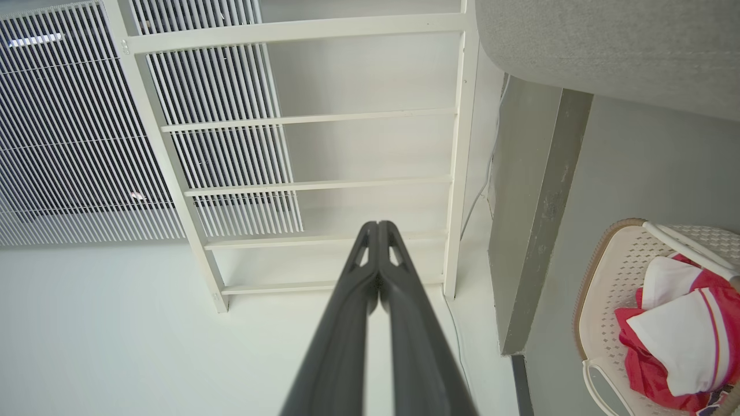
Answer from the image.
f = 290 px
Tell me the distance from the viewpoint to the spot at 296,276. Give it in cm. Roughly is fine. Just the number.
101
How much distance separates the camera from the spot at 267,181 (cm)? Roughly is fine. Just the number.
83
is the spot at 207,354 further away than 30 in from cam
Yes.
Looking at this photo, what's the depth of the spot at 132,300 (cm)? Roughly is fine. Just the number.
98
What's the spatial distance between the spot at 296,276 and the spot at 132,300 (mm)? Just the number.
593
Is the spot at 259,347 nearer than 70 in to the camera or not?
Yes.
